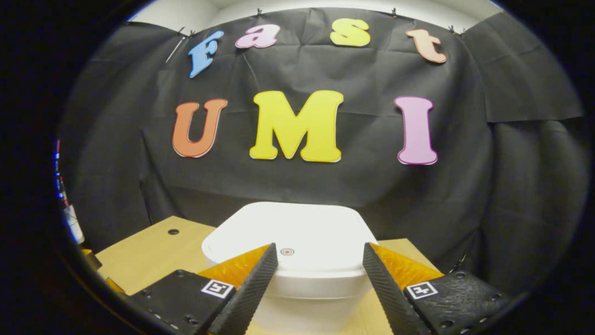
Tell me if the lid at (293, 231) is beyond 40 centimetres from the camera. No
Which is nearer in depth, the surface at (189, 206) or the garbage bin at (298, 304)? The garbage bin at (298, 304)
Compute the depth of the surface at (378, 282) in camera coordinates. 9.0 centimetres
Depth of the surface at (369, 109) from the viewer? 59.1 centimetres
